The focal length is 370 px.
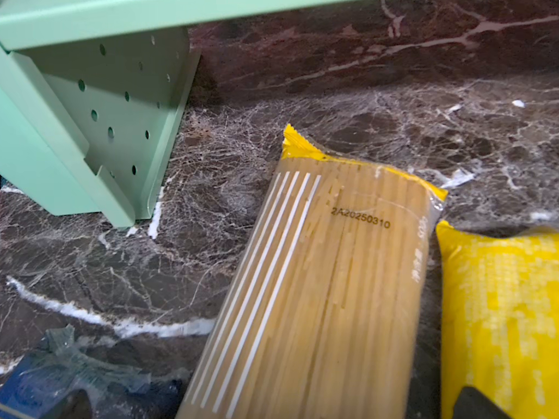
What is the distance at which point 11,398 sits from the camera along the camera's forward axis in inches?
5.72

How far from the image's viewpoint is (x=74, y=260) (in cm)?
21.6

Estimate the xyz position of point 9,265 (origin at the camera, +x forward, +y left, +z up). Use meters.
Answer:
(0.221, 0.165, -0.032)

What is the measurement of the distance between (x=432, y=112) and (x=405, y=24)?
0.104m

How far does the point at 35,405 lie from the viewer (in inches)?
5.55

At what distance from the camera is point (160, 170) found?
0.243 metres

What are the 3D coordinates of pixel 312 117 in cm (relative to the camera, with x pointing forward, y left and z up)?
(25.3, -2.2, 6.0)

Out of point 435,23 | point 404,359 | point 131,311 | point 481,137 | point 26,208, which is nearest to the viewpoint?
point 404,359

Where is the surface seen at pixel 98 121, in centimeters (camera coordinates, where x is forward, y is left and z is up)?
(18.8, 9.4, 4.3)

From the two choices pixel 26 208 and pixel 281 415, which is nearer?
pixel 281 415

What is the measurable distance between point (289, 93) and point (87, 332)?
196 mm

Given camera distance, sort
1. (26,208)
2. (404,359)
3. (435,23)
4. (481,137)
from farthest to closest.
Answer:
(435,23), (26,208), (481,137), (404,359)

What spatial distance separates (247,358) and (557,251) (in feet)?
0.416

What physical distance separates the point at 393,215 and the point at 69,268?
18.2 centimetres

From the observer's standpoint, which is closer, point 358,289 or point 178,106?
point 358,289

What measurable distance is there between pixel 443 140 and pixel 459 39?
10.3 cm

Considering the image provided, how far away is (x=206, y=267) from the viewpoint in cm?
19.9

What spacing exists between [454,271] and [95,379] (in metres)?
0.153

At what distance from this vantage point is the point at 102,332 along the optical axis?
0.613 ft

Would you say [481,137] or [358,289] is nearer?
[358,289]

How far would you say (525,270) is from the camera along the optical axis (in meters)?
0.145

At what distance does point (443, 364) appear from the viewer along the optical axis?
0.144 meters

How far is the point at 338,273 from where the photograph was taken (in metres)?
0.155
